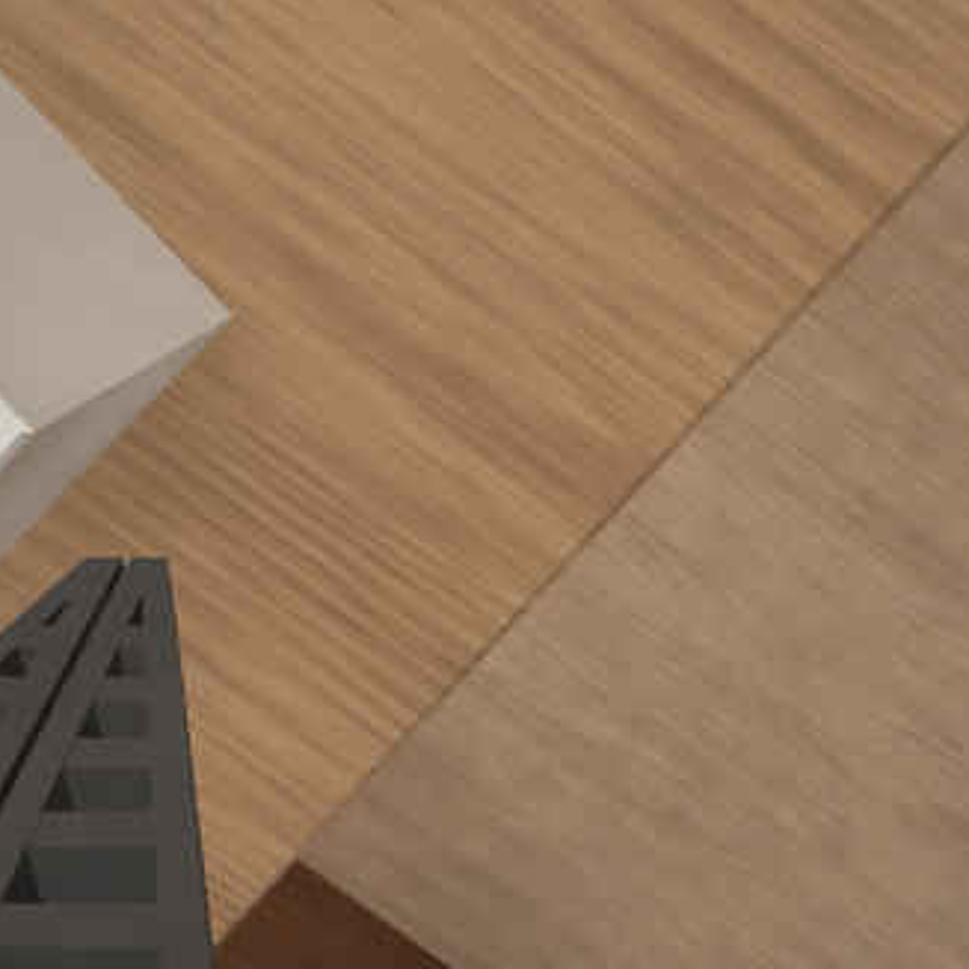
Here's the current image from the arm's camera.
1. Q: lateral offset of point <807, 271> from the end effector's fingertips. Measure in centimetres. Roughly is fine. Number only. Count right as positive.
9
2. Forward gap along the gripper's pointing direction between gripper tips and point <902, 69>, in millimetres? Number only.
39
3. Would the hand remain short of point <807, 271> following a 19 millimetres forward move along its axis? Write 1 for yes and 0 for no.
1
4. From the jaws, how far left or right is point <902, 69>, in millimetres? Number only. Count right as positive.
93
